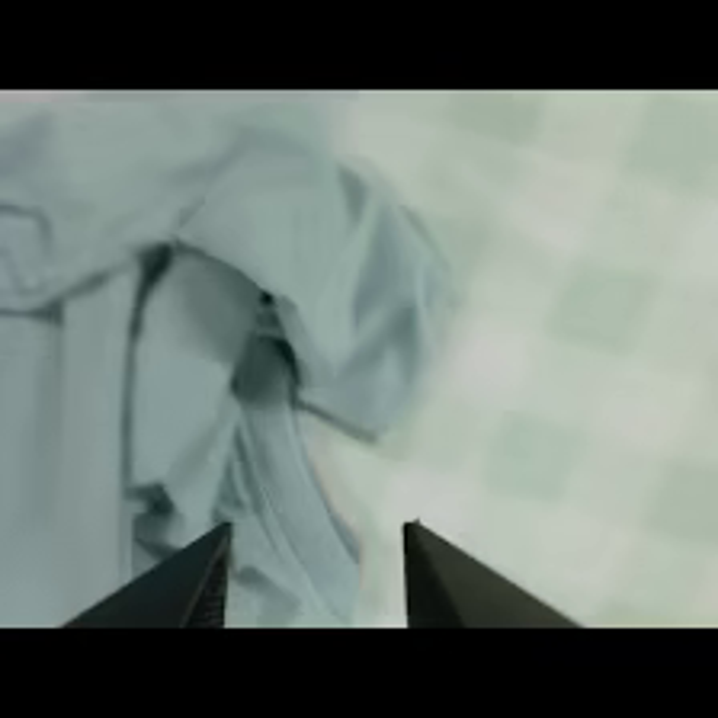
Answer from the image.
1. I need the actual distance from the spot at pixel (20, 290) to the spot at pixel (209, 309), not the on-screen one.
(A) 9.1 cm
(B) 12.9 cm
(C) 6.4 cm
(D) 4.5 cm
A
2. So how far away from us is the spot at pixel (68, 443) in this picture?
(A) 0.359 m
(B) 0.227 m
A
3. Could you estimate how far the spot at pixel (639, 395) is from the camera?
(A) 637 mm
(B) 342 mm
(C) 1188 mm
B
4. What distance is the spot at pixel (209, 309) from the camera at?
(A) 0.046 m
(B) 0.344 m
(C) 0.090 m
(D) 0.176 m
B
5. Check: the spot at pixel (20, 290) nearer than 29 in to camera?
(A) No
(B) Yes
B
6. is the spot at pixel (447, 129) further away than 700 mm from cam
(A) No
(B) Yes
A
